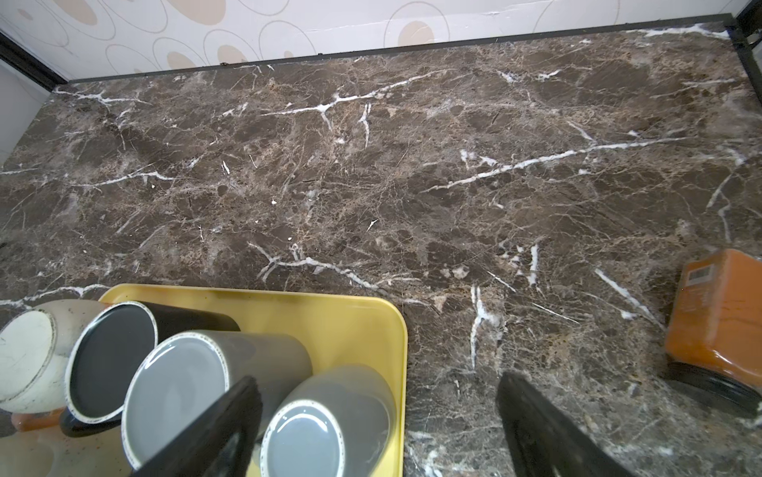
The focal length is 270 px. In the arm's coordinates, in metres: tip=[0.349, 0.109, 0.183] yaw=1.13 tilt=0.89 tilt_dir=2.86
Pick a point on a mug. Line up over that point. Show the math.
Mug: pixel (194, 366)
Where the gripper would land: (412, 369)
Gap right in the image ≈ -0.131 m
Gap up in the image ≈ 0.005 m
Image right, in the arm's axes = (cos(yaw), sin(yaw)) = (cos(1.13), sin(1.13)) = (0.427, 0.904)
Image up, in the arm's axes = (-sin(yaw), cos(yaw)) = (-0.904, 0.427)
Move = gap right × image right + gap up × image up = -0.131 × (0.427, 0.904) + 0.005 × (-0.904, 0.427) = (-0.060, -0.116) m
New position = tip + move = (0.349, 0.109) + (-0.060, -0.116) = (0.289, -0.007) m
Distance to move = √((-0.060)² + (-0.116)²) = 0.131 m
Already lined up (within 0.02 m)? 0.131 ≥ 0.02, so no
